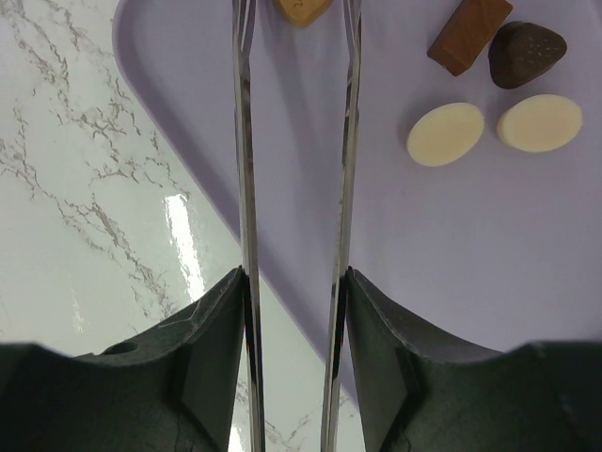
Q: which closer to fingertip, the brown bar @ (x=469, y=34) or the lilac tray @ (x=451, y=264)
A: the lilac tray
